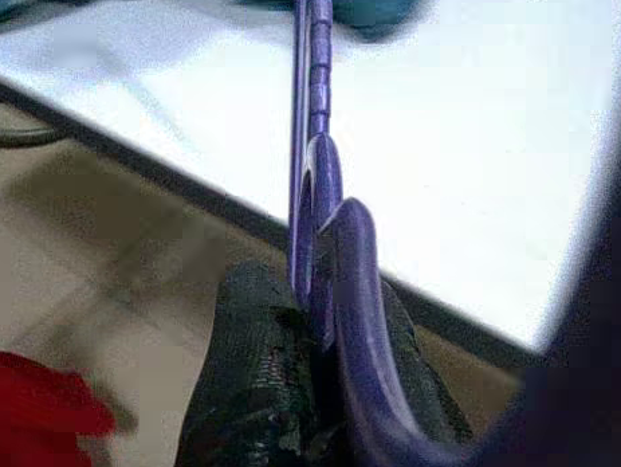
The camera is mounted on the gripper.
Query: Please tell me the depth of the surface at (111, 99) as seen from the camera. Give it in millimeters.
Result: around 229 mm
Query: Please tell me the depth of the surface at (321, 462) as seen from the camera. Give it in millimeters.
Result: around 63 mm
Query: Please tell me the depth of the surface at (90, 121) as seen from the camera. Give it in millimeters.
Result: around 218 mm
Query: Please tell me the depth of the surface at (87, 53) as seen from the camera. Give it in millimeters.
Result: around 253 mm
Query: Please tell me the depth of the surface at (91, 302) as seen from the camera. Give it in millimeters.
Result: around 841 mm
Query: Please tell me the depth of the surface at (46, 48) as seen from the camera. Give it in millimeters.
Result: around 252 mm
